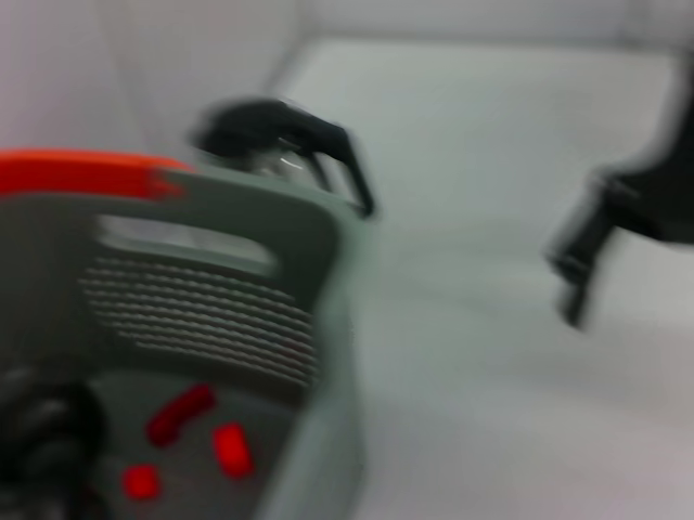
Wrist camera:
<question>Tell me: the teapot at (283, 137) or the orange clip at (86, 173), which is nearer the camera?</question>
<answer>The orange clip</answer>
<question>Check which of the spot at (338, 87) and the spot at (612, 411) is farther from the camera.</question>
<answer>The spot at (338, 87)</answer>
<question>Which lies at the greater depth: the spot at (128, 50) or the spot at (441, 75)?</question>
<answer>The spot at (441, 75)</answer>
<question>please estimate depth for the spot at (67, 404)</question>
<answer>About 39.9 cm</answer>
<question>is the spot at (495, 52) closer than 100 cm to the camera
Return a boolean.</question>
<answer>True</answer>
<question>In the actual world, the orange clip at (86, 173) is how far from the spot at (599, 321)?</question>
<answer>About 35.4 cm</answer>
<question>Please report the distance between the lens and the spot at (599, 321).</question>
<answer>About 47.5 cm</answer>
